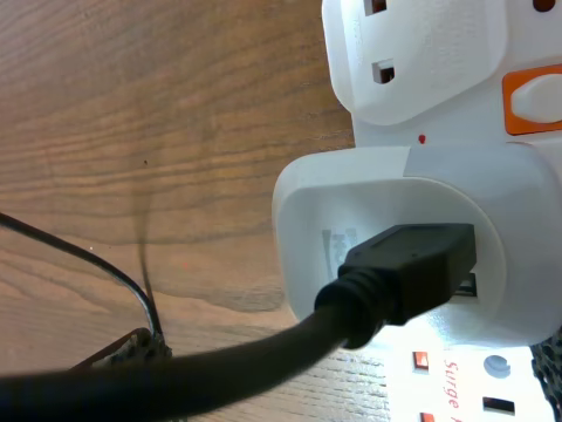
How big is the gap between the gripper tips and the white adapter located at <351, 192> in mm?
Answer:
41 mm
